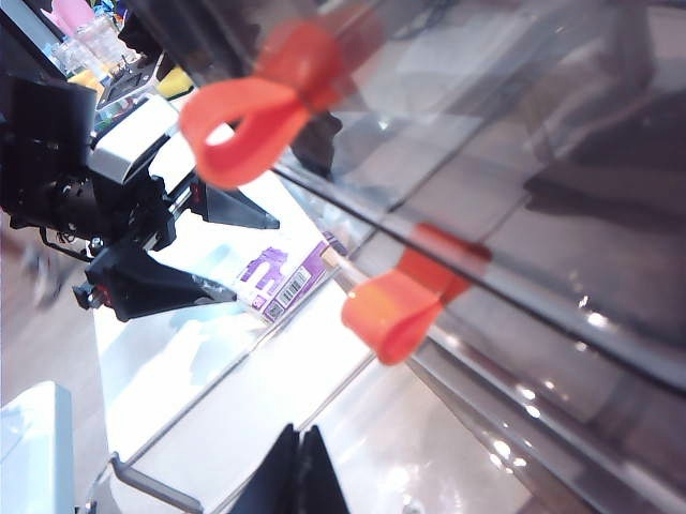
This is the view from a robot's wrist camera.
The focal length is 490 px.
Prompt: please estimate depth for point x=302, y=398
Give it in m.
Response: 0.315 m

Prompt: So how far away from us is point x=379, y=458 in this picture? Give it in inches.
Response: 10.4 in

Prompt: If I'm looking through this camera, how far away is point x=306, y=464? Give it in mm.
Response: 87 mm

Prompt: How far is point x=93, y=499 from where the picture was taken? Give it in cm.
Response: 34.2 cm

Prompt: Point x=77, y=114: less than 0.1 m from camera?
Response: no

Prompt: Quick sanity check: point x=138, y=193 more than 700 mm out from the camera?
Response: no

